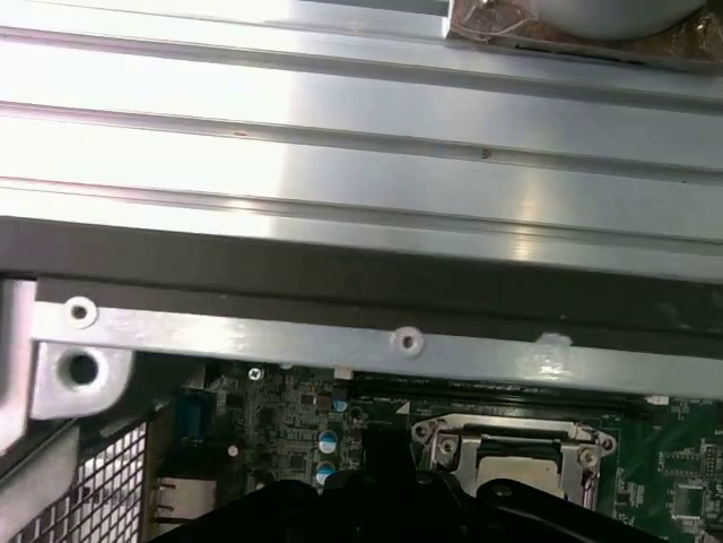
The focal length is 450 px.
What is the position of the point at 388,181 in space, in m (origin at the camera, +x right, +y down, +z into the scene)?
(0.016, -0.052, 0.245)

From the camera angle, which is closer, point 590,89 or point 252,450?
point 252,450

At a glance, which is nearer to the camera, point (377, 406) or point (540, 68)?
point (377, 406)

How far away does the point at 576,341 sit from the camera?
70 millimetres

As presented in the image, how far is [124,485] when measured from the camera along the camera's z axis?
16.2 cm

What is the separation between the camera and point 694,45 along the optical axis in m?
0.240

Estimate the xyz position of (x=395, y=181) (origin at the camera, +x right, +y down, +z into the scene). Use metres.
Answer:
(0.020, -0.052, 0.245)

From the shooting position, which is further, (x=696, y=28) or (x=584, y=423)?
(x=696, y=28)

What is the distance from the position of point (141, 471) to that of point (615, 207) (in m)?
0.266

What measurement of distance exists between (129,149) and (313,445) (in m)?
0.182

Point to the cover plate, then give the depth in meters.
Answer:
[508, 429], 0.217 meters

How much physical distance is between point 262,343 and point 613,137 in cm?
25.5

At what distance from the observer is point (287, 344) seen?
69 mm

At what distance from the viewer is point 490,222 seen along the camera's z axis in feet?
0.809

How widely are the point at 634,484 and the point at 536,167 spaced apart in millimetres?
171

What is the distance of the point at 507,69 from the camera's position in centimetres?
24.7

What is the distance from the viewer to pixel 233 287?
0.068 metres

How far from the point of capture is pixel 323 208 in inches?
9.60
